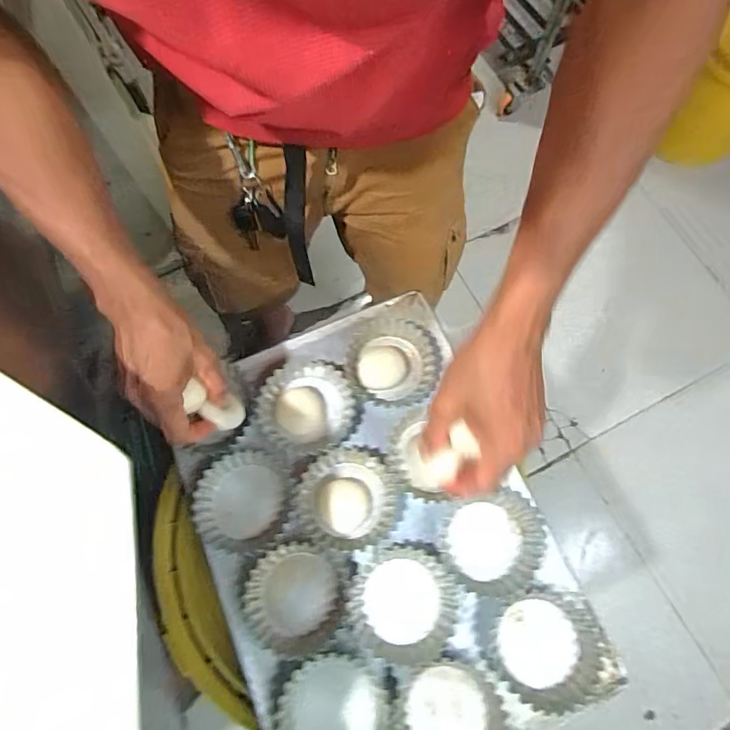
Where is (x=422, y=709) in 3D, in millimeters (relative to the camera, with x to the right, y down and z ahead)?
(54, 327, 436)

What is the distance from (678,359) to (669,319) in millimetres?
112

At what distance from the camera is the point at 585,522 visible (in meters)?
1.068

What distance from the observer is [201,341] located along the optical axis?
40.4cm

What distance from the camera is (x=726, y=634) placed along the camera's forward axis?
3.904 feet

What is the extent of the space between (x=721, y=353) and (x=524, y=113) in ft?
2.647

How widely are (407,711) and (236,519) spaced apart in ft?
0.807

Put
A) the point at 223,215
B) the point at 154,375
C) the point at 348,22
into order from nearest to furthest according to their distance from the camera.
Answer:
the point at 348,22, the point at 154,375, the point at 223,215

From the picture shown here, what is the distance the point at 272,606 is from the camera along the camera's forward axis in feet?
1.497

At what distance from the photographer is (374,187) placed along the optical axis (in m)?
0.551

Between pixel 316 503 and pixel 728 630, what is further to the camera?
pixel 728 630

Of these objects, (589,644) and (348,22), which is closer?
(348,22)

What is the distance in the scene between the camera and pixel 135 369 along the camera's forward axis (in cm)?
37.5

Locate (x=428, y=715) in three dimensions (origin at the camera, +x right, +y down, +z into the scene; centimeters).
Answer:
(6.0, 33.1, 43.4)

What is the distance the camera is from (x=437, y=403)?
34.0 cm

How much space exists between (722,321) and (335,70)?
1.261 metres

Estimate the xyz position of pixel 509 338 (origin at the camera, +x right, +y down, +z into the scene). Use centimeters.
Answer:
(9.8, -1.8, 31.1)

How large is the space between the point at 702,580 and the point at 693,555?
65mm

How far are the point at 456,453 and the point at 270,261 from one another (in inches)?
16.29

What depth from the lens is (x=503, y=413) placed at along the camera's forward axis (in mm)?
312

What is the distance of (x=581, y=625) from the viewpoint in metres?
0.443

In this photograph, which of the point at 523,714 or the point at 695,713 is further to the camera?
the point at 695,713

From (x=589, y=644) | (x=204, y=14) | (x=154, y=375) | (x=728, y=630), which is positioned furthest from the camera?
(x=728, y=630)
